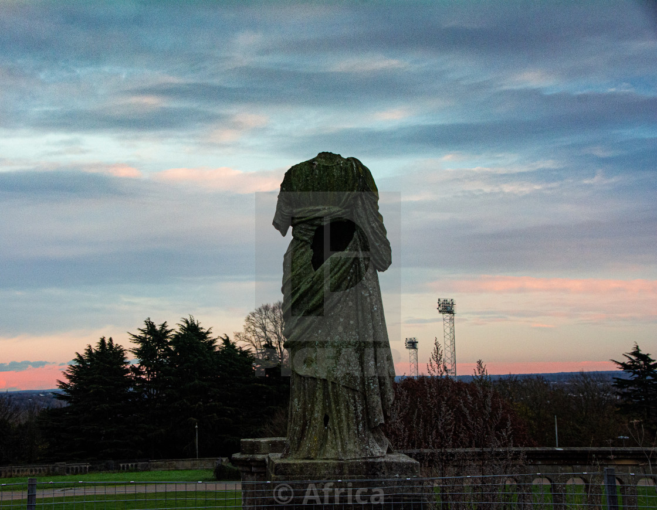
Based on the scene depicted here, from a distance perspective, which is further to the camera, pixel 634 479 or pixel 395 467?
pixel 634 479

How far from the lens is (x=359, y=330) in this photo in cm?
591

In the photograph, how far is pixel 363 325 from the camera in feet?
19.5

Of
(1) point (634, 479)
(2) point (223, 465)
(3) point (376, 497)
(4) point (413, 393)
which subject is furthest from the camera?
(2) point (223, 465)

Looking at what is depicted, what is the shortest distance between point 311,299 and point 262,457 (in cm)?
340

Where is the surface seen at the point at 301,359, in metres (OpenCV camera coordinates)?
(-0.25, 0.98, 5.88)

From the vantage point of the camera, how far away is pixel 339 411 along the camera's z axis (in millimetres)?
5738

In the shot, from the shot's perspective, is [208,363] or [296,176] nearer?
[296,176]

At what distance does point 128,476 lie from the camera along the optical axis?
2598cm

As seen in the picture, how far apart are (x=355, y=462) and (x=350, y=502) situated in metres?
0.34

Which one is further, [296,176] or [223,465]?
[223,465]

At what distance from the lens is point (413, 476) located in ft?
17.7

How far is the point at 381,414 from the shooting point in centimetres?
577

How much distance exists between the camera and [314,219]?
609 centimetres

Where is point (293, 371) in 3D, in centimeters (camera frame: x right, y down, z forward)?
(-33, 110, 592)

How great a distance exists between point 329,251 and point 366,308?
2.24 ft

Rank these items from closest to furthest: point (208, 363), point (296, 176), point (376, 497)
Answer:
point (376, 497) → point (296, 176) → point (208, 363)

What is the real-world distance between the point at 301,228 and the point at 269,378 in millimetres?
35228

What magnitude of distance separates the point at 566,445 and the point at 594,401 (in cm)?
917

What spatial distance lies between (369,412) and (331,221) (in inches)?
73.2

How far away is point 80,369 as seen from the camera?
136 ft

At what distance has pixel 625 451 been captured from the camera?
9461 millimetres

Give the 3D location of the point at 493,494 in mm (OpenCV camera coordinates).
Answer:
(1596, 2316, 6062)
